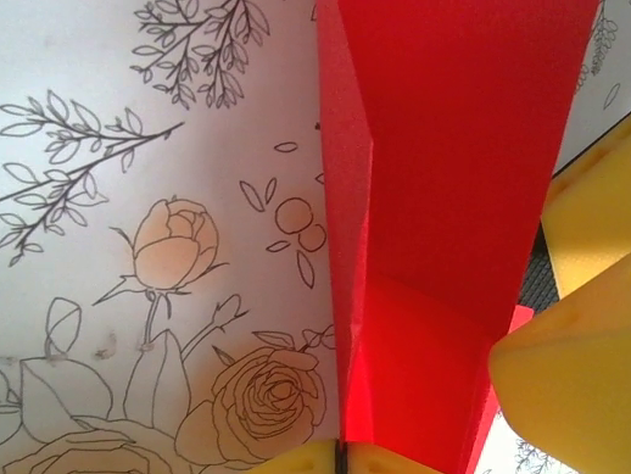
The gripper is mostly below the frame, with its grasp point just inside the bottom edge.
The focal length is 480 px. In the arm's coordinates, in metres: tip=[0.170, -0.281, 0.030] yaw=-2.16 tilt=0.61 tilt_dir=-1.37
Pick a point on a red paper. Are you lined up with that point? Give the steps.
Red paper: at (445, 93)
Spot straight below the gripper: (306, 438)
Offset right in the image ≈ 0.020 m
Offset up in the image ≈ 0.073 m
Image right, in the arm's axes = (cos(yaw), sin(yaw)) = (cos(-2.16), sin(-2.16)) = (-0.556, -0.831)
Image up, in the arm's axes = (-sin(yaw), cos(yaw)) = (0.831, -0.556)
Move = offset right × image right + offset up × image up = 0.020 × (-0.556, -0.831) + 0.073 × (0.831, -0.556) = (0.050, -0.057) m
New position = tip + move = (0.170, -0.281) + (0.050, -0.057) = (0.220, -0.338) m
Length of the move = √(0.050² + (-0.057)²) = 0.076 m
Lined up (within 0.02 m)? 0.076 ≥ 0.02, so no
